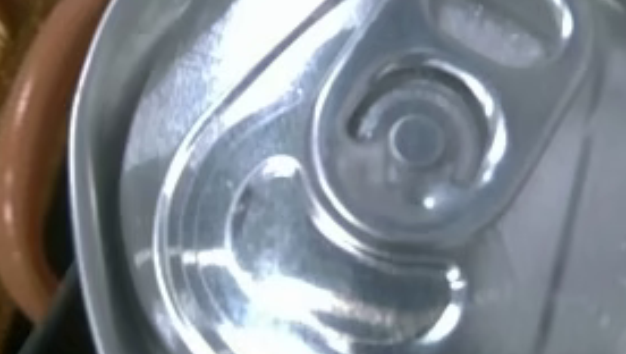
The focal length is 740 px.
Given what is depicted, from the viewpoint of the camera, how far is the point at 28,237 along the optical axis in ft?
0.567

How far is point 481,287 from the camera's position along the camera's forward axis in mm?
81

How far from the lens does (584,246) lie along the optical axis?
0.082m

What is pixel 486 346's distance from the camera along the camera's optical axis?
0.081 metres

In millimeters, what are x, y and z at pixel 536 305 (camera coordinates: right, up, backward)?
(25, -14, -81)

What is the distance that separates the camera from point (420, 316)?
3.21 inches

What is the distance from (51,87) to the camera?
0.175 metres

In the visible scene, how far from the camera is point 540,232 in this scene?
8.2 cm

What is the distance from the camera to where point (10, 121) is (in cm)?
17.2

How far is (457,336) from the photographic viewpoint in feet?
0.265

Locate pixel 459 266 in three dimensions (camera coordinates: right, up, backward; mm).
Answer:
(16, -10, -82)
